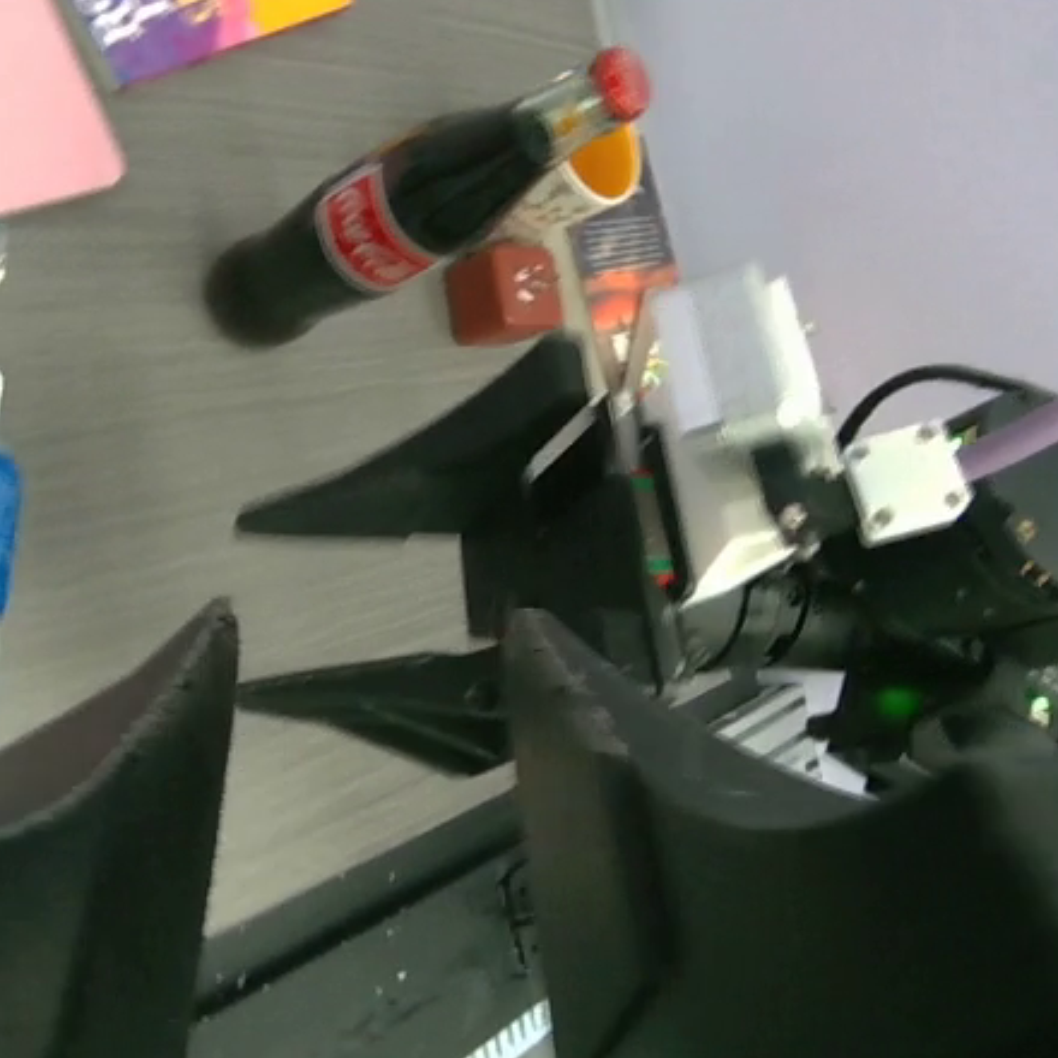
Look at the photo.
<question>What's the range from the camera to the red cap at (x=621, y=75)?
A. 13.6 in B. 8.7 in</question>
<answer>A. 13.6 in</answer>
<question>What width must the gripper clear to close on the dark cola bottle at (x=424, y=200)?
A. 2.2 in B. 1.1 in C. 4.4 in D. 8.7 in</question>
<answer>A. 2.2 in</answer>
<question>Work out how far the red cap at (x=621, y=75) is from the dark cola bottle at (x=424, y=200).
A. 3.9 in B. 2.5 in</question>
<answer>A. 3.9 in</answer>
